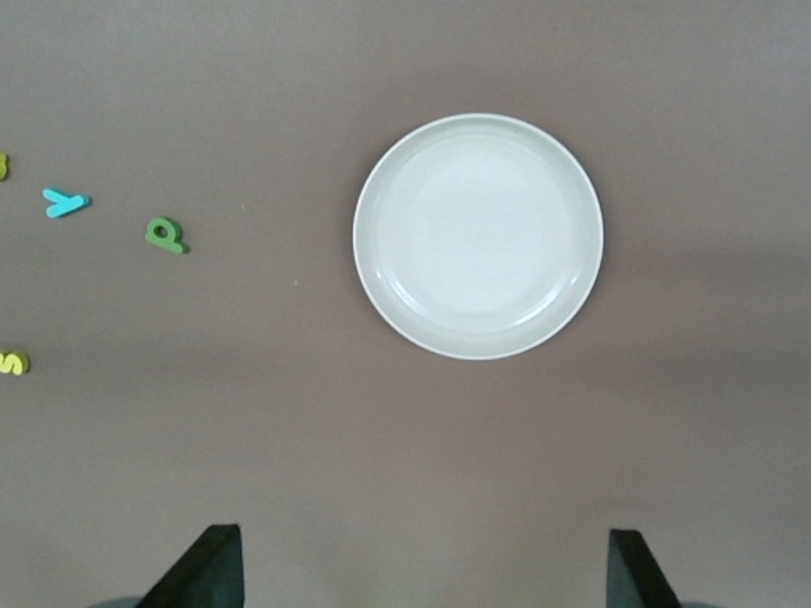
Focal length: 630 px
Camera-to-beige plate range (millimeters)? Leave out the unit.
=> 512
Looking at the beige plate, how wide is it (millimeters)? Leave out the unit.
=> 199
